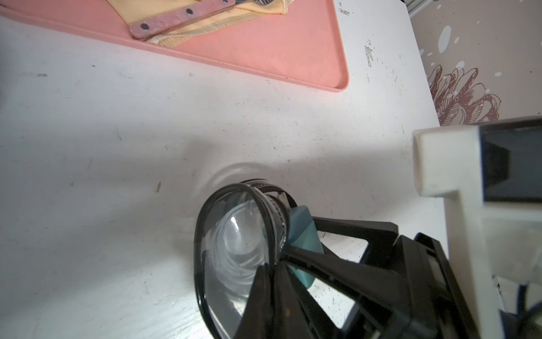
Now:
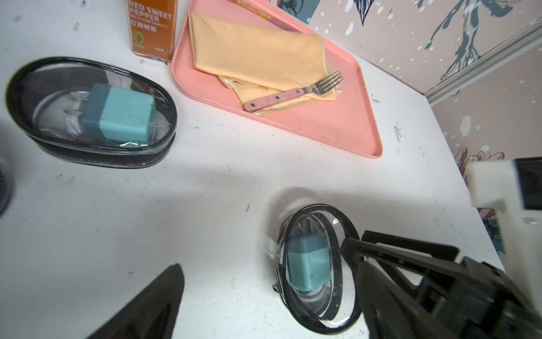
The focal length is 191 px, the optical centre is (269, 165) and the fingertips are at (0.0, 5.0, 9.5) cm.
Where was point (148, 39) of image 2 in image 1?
out of view
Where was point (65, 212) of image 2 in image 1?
out of view
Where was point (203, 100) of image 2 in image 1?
[48, 24]
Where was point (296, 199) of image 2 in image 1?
[234, 161]
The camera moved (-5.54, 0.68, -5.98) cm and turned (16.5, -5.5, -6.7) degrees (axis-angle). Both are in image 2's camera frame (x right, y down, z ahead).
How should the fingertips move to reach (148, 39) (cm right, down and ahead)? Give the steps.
Match in image 1: out of view, so can't triangulate
Estimated depth ≈ 20.1 cm
Right of the camera ≈ -12.8 cm
Down from the camera ≈ -12.5 cm
Offset = (right, down, depth) − fingertips = (-12.8, -12.5, 20.1) − (0.0, 5.0, 9.5) = (-12.8, -17.5, 10.6) cm
Between the fingers? no
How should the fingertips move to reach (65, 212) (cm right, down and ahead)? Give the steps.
Match in image 1: out of view, so can't triangulate
Estimated depth ≈ 14.5 cm
Right of the camera ≈ -15.6 cm
Down from the camera ≈ 3.3 cm
Offset = (right, down, depth) − fingertips = (-15.6, 3.3, 14.5) − (0.0, 5.0, 9.5) = (-15.6, -1.7, 5.0) cm
Between the fingers? no
